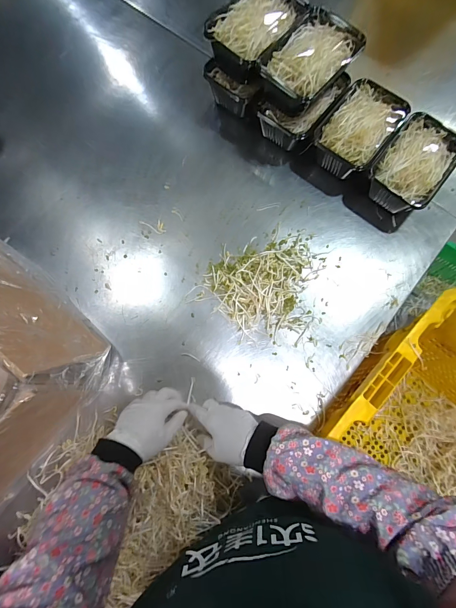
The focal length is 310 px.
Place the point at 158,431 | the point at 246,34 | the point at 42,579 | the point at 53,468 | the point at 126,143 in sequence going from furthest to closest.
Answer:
the point at 126,143 > the point at 246,34 > the point at 53,468 > the point at 158,431 > the point at 42,579

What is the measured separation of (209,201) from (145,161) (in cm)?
16.0

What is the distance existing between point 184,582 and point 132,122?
77.2 centimetres

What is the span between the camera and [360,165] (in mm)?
602

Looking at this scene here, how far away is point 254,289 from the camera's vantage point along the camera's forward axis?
56.7 cm

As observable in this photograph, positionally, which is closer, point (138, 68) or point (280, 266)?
point (280, 266)

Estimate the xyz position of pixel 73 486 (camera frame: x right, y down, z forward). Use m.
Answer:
(-0.182, 0.216, 0.357)

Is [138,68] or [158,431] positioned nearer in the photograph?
[158,431]

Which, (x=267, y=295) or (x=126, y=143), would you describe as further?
(x=126, y=143)

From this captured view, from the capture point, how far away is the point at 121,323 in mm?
576

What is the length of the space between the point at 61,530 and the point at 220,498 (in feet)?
0.80

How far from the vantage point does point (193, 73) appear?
717 mm

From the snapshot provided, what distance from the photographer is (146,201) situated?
638 mm

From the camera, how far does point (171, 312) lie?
0.58 metres

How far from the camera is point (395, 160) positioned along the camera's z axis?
0.59 metres

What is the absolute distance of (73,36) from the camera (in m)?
0.73

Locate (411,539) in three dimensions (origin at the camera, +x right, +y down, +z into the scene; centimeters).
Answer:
(17.5, 22.5, 28.9)

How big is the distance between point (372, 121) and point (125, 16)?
0.62m

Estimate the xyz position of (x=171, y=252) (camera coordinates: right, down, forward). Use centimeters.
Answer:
(-10.8, -9.7, 60.8)

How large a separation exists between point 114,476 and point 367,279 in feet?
1.73

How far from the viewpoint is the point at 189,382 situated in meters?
0.55

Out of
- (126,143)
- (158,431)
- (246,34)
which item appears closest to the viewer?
(158,431)

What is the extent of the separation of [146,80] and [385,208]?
1.884ft
